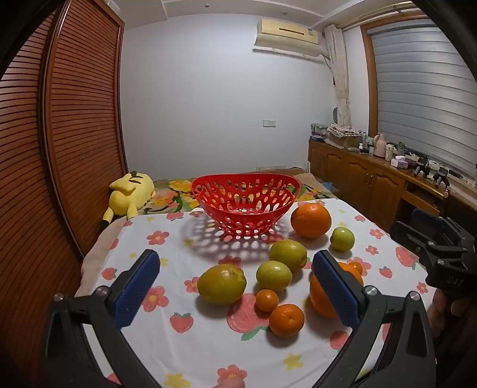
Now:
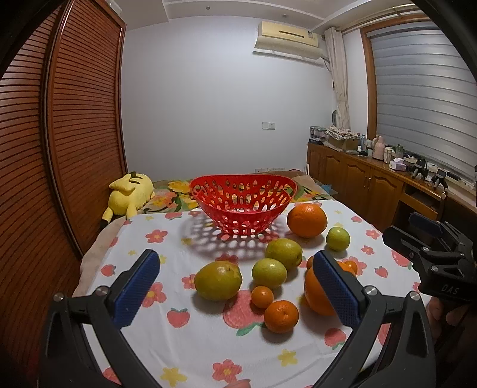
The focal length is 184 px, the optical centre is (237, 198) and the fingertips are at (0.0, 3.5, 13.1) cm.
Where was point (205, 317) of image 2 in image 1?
[208, 321]
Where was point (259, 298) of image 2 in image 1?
[264, 301]
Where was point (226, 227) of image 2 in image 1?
[229, 228]
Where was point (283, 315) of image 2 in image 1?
[289, 320]
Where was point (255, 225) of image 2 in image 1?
[258, 226]
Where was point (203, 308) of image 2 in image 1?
[207, 312]
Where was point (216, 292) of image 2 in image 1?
[220, 296]
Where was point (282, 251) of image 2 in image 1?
[287, 253]
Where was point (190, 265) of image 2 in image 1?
[192, 267]
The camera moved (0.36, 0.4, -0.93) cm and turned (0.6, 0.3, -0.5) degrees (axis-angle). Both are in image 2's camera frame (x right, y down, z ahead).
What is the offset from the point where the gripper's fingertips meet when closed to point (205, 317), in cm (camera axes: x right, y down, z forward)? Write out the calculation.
Same point in image 1: (208, 321)
Lens distortion: too large to triangulate
Depth by eye ≈ 22.2 cm
Right of the camera ≈ -4.6 cm
Down from the camera ≈ 17.0 cm
From the fingertips = (right, down, depth) − fingertips = (-4.6, 17.0, 22.2) − (0.0, 3.5, 13.1) = (-4.6, 13.5, 9.1) cm
Would closing now pinch that exact spot? no
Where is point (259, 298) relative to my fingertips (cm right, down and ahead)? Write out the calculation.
Same point in image 1: (264, 301)
Lens distortion: too large to triangulate
Depth by eye ≈ 23.1 cm
Right of the camera ≈ 3.1 cm
Down from the camera ≈ 14.0 cm
From the fingertips = (right, down, depth) − fingertips = (3.1, 14.0, 23.1) − (0.0, 3.5, 13.1) = (3.1, 10.5, 10.0) cm
Would closing now pinch that exact spot? no
